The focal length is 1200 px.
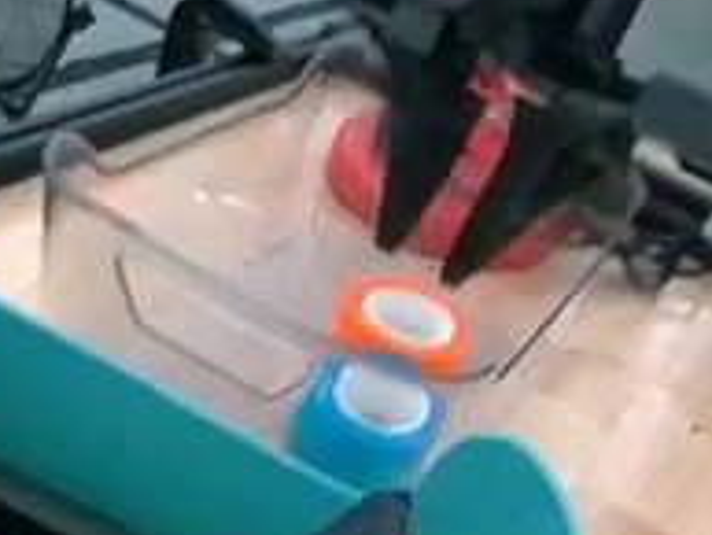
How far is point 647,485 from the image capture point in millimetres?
531

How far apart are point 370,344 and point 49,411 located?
6.65 inches

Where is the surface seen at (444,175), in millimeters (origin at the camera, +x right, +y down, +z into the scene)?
(34, -34, 450)

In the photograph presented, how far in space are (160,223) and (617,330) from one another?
248 millimetres

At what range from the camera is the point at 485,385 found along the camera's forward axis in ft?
1.844

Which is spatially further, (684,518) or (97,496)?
(684,518)

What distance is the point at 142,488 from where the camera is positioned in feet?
1.237

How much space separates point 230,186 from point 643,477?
0.268 metres

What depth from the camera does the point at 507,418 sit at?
546 millimetres

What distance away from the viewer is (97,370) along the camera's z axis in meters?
0.374

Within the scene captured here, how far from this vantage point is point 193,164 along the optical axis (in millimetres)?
660

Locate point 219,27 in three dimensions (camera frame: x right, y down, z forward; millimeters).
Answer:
(-83, -149, 770)

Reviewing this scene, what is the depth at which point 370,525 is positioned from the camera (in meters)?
0.096

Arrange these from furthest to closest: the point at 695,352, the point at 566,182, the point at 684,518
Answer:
the point at 695,352, the point at 684,518, the point at 566,182

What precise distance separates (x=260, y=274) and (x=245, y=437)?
0.230 metres

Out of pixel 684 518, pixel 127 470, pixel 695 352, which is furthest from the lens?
pixel 695 352

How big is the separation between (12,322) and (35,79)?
2.070 m

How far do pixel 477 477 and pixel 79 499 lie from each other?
0.441ft

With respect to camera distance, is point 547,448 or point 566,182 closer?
point 566,182

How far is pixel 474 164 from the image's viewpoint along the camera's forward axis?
47.5cm

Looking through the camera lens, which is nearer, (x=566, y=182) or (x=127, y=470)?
(x=127, y=470)

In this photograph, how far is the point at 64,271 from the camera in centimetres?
41.5

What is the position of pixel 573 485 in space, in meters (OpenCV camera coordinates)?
(0.096, 0.096, 0.515)
